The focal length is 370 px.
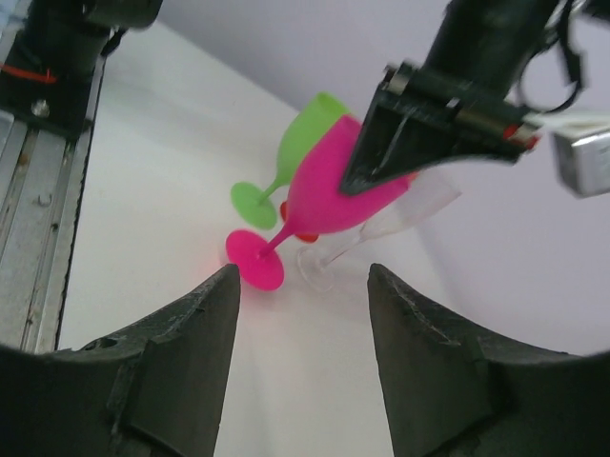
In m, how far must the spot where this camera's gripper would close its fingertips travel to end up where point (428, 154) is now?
0.148

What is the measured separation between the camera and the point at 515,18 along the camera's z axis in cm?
19.9

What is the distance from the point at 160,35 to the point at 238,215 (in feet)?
1.109

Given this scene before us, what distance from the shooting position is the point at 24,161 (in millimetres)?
305

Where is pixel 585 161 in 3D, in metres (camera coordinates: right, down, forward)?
(0.166, -0.040, 0.220)

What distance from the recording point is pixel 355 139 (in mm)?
279

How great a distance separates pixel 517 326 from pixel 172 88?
0.734 metres

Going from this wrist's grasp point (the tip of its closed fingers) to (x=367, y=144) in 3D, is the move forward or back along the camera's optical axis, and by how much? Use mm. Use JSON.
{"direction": "forward", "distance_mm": 110}

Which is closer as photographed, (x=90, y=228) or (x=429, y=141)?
(x=429, y=141)

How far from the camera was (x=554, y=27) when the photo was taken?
210 millimetres

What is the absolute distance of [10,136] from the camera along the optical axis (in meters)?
0.309

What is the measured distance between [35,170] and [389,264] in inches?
21.56

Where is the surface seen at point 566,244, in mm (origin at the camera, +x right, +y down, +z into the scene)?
(484, 30, 690)

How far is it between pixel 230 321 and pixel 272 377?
259mm

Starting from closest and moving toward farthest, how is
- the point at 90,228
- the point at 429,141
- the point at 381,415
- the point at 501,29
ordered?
the point at 501,29 → the point at 429,141 → the point at 90,228 → the point at 381,415

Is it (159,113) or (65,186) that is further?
(159,113)

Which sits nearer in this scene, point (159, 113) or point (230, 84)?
point (159, 113)

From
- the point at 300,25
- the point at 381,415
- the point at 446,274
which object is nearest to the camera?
the point at 381,415

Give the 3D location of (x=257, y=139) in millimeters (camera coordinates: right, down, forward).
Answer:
(-81, -144, 603)

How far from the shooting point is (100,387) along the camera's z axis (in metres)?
0.048

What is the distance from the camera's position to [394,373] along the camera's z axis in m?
0.107

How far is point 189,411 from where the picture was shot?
84mm

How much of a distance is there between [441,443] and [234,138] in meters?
0.532

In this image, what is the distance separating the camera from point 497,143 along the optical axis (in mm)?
227

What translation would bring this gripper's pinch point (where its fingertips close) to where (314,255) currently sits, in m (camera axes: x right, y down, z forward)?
(0.010, 0.022, 0.379)

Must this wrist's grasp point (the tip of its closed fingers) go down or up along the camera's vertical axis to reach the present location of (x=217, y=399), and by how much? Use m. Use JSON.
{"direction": "down", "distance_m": 0.034}

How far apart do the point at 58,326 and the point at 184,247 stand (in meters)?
0.136
